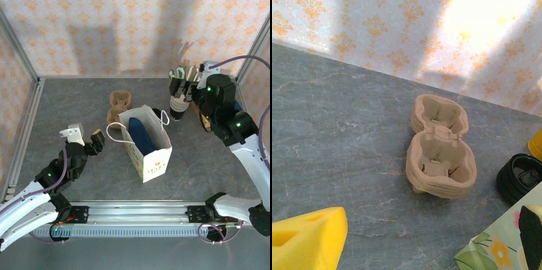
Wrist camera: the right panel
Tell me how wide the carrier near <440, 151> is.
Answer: roughly 10.3 cm
